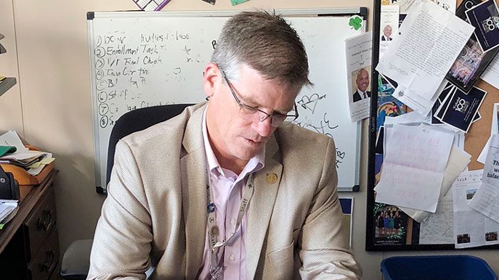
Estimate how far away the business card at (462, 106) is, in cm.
262.7
